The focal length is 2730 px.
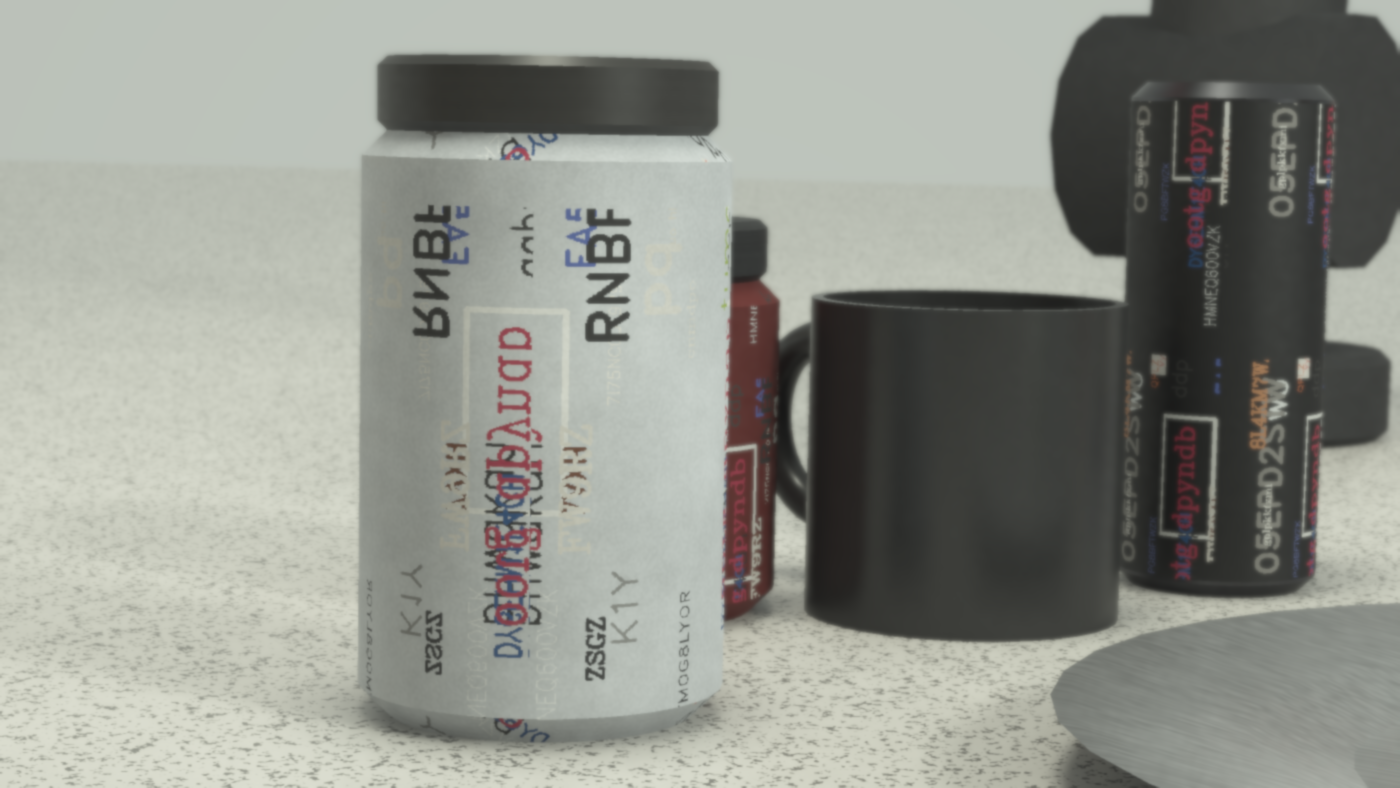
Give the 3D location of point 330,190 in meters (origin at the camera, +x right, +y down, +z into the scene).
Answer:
(-0.562, -0.310, 4.154)

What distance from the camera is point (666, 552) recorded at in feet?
1.757

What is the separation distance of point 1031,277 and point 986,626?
1550mm

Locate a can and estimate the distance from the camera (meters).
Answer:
(1225,336), 0.703 meters

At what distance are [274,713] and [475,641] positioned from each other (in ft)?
0.178

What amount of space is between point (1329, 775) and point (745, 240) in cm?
22.0

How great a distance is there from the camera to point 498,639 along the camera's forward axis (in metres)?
0.527

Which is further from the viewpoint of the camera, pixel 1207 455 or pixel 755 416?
pixel 1207 455

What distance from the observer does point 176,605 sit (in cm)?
67.5

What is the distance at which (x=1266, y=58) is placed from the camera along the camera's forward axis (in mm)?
1040

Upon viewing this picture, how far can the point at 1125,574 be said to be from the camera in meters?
0.730

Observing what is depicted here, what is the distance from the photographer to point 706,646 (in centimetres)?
54.9

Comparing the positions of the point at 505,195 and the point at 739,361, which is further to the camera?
the point at 739,361

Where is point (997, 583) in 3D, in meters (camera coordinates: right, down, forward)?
(0.070, 0.045, 0.646)

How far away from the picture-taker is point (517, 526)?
525 mm

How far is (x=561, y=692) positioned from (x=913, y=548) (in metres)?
0.144

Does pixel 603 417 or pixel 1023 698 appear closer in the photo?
pixel 603 417

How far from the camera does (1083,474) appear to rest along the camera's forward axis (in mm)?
652
